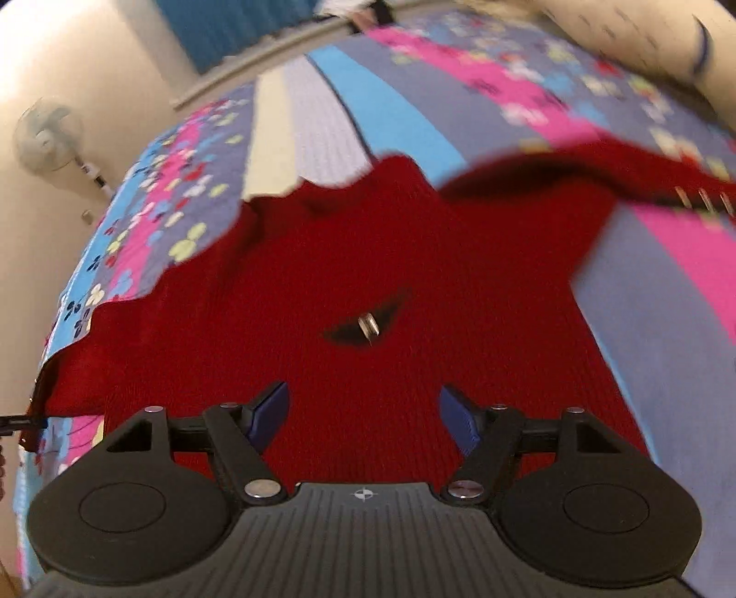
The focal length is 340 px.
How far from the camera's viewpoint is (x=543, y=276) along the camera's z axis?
23.6 cm

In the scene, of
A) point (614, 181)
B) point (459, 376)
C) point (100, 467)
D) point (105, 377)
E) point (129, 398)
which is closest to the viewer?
point (100, 467)

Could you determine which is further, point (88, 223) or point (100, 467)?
point (88, 223)

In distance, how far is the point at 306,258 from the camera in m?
0.33

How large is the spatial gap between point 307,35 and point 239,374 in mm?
1832

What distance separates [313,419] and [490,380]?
12.5 centimetres

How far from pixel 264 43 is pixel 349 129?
5.948 feet

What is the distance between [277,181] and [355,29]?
58.71 inches

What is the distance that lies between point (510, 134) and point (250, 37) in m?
2.27

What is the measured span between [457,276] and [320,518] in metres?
0.22

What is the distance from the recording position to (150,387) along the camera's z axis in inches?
12.12

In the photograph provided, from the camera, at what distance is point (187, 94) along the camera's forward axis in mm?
1443

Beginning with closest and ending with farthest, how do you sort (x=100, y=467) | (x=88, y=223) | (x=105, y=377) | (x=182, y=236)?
(x=100, y=467) → (x=105, y=377) → (x=182, y=236) → (x=88, y=223)

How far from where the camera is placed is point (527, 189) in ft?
0.93

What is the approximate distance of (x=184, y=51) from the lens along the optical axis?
162.6 centimetres

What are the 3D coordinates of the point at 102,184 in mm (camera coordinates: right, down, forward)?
(-1489, -697, 1439)

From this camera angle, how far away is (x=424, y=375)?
227 millimetres

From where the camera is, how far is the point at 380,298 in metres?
0.27

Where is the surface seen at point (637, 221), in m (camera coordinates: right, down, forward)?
(0.267, -0.085, 0.253)

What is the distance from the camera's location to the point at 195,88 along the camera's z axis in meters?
1.46

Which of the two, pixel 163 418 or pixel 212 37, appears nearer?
pixel 163 418

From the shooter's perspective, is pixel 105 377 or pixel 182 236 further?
pixel 182 236

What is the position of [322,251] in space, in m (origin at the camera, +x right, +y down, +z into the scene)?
(-0.041, -0.054, 0.330)
